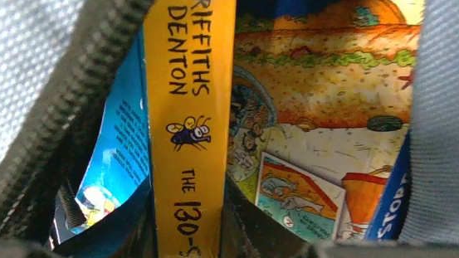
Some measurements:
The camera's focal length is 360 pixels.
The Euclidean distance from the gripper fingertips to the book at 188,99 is 0.070 meters.
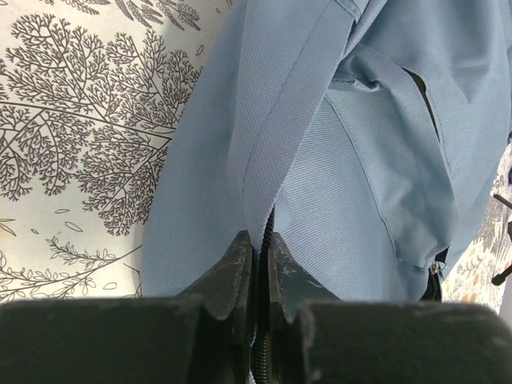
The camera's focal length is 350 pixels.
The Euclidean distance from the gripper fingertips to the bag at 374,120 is 0.132 meters.
